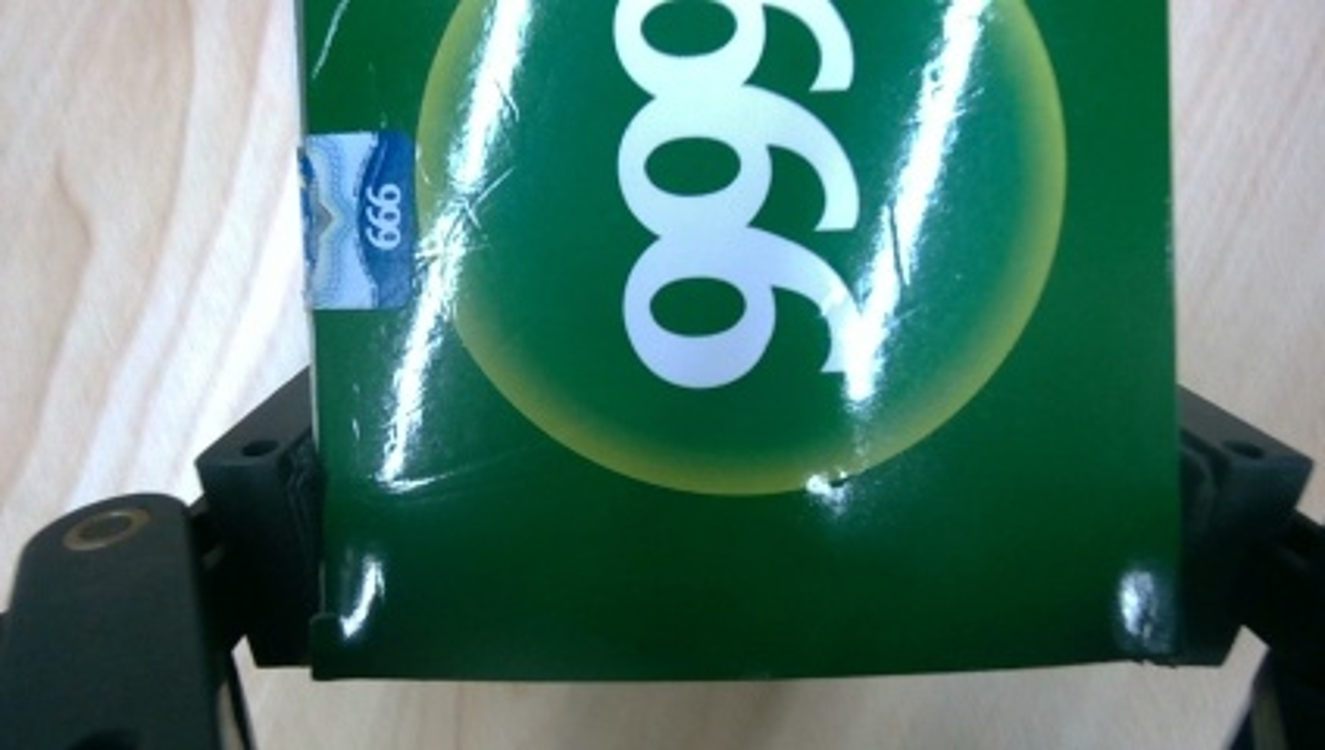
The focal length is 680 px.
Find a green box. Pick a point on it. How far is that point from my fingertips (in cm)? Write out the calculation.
Where the fingertips would meet: pixel (692, 346), depth ≈ 10.8 cm
Green box: pixel (742, 264), depth ≈ 6.7 cm
Forward = object depth − fingertip depth = 6.7 − 10.8 = -4.1 cm
Right of the fingertips ≈ 0.3 cm
Down from the fingertips ≈ -0.6 cm
Straight-line distance = √(forward² + right² + down²) = √((-4.1)² + 0.3² + (-0.6)²) = 4.2 cm
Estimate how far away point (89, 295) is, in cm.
13.7
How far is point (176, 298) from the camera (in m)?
0.136
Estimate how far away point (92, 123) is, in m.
0.136
